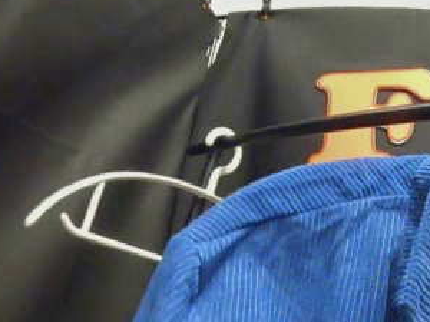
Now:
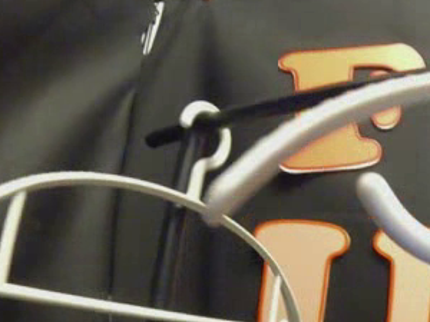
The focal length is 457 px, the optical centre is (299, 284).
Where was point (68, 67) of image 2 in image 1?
[141, 80]
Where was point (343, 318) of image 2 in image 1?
hidden
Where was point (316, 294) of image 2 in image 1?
hidden
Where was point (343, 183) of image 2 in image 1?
hidden
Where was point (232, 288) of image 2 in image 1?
hidden
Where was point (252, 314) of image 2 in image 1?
hidden
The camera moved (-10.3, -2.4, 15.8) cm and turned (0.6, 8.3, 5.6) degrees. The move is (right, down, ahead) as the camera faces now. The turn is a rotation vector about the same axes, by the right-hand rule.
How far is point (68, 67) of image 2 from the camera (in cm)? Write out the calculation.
Match in image 1: (141, 80)
Lens distortion: too large to triangulate
Depth by eye ≈ 60.6 cm
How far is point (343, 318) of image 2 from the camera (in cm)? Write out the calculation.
Match in image 1: hidden, so can't triangulate
Depth by eye ≈ 68.6 cm
